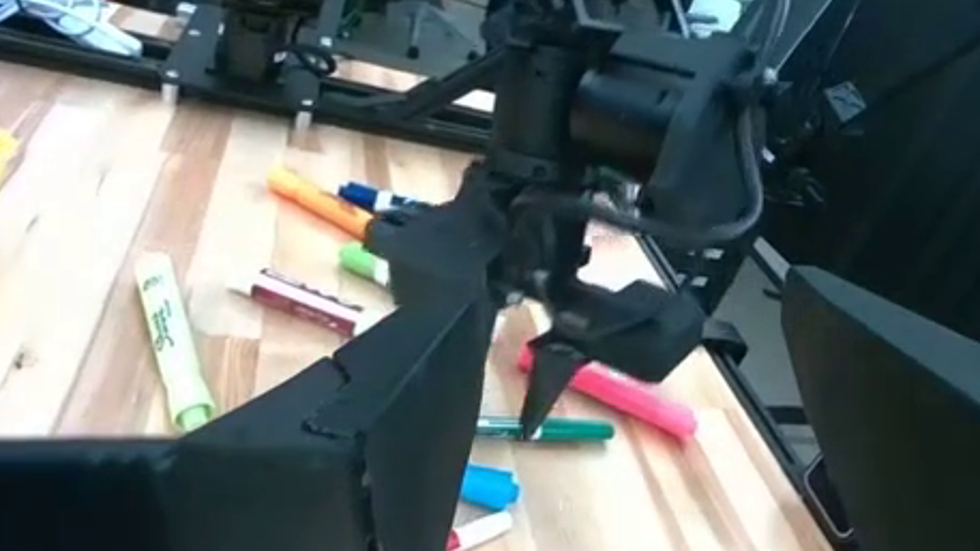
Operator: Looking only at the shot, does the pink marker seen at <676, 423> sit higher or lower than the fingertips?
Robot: Lower
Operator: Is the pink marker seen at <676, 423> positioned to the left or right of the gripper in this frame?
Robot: Right
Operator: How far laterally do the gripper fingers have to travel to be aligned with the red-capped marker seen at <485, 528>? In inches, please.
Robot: Left: 2.2 inches
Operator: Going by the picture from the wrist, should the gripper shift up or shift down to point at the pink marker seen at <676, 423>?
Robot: Down
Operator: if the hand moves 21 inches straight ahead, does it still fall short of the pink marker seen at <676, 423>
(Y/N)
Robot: N
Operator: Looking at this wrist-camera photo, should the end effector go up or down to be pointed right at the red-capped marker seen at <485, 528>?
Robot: Down
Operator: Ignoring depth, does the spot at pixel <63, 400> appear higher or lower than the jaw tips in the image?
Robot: Lower
